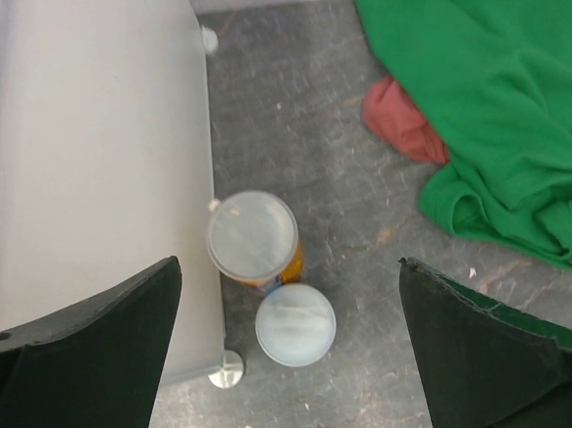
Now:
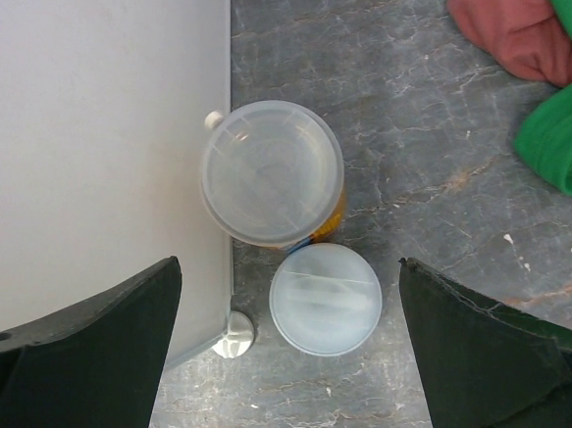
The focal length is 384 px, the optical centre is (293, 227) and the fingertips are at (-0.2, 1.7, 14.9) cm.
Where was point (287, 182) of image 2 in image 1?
[262, 240]
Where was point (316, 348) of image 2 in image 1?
[293, 362]
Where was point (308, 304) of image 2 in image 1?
[284, 329]
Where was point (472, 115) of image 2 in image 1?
[388, 188]
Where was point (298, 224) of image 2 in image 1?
[272, 265]
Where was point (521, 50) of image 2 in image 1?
[413, 144]
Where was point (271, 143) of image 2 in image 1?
[250, 216]
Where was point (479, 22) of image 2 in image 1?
[383, 127]
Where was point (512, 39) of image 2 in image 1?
[405, 137]
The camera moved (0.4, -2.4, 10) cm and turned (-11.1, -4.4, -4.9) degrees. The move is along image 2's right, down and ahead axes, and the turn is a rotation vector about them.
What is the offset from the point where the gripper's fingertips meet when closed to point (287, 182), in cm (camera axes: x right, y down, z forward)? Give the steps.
Same point in image 1: (262, 240)
Lens distortion: small, but the parallax is too slight for a reliable depth
Estimated depth ≈ 16.6 cm
Right of the camera = (x - centre x) × depth / focal length = (287 - 293) × 16.6 / 384 = -0.3 cm
Down from the camera = (y - centre y) × depth / focal length = (182 - 227) × 16.6 / 384 = -1.9 cm
From the fingertips = (right, down, depth) - fingertips = (-0.3, -1.9, 16.6) - (-0.2, 1.7, 14.9) = (-0.1, -3.6, 1.7) cm
Between the fingers? no
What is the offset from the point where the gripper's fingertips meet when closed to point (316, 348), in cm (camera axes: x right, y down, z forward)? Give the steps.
Same point in image 1: (293, 362)
Lens distortion: small
With the camera's turn undone = (293, 362) rotated by (11.1, 4.4, 4.9) degrees = (314, 284)
Disparity in y = 284 - 348 = -64 px
Pixels from centre = 284 - 227 = 57 px
Depth = (focal length × move down - pixels from centre × move ahead) / disparity = (384 × (-2.4) - 57 × 10) / (-64) = (-921.6 - 570) / (-64) = -1491.6 / (-64) = 23.3 cm
Right of the camera = (x - centre x) × depth / focal length = (316 - 293) × 23.3 / 384 = 1.4 cm
Down from the camera = (y - centre y) × depth / focal length = (348 - 227) × 23.3 / 384 = 7.3 cm
From the fingertips = (right, down, depth) - fingertips = (1.4, 7.3, 23.3) - (-0.2, 1.7, 14.9) = (1.6, 5.6, 8.4) cm
Between the fingers? no
